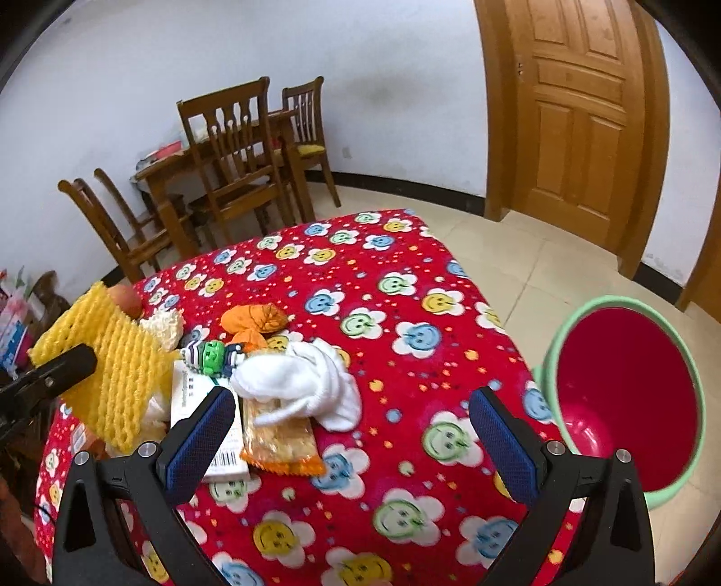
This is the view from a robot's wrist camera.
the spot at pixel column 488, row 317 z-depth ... 8.6 in
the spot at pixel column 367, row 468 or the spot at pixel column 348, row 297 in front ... the spot at pixel column 367, row 468
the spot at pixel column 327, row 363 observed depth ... 6.0 in
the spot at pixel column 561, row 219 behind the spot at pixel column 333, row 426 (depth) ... 43.6 in
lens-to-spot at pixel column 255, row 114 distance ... 38.8 in
